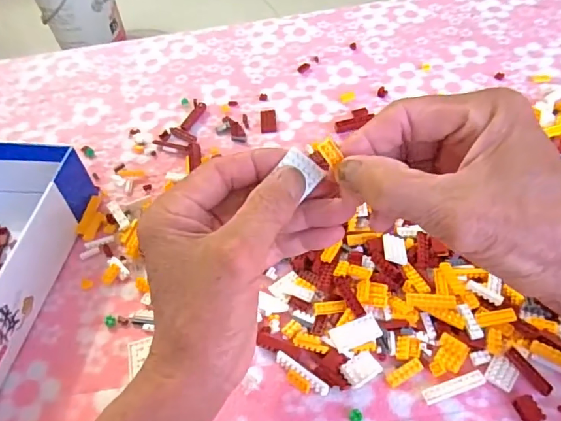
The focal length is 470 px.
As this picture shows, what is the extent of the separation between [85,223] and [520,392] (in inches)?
13.83

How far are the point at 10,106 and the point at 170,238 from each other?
43.3 cm

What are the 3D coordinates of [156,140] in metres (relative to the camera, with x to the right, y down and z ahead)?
(-0.128, -0.072, 0.480)

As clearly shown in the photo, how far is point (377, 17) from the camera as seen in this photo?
1.982 feet

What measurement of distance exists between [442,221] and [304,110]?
31.9 centimetres

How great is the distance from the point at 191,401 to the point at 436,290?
0.613 feet

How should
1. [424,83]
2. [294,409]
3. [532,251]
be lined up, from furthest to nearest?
[424,83]
[294,409]
[532,251]

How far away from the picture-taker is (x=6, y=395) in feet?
1.027

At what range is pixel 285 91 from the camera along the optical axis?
0.519 m

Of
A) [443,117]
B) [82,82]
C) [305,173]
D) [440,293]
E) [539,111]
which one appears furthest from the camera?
[82,82]

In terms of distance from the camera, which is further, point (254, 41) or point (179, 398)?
point (254, 41)

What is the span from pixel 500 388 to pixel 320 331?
0.376 ft

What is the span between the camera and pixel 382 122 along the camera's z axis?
0.766 feet

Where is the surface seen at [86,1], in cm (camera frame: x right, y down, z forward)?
(-76.3, -82.0, 182.8)

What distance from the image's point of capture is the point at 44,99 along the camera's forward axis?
552 millimetres

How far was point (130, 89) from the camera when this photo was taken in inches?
21.67

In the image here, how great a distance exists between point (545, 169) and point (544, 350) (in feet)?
0.490

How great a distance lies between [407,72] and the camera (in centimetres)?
52.0

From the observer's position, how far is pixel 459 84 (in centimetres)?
49.7

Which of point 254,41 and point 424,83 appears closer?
point 424,83

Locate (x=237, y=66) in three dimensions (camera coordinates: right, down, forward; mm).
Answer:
(-52, -174, 561)

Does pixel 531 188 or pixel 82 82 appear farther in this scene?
pixel 82 82

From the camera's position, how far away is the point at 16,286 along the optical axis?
1.056ft
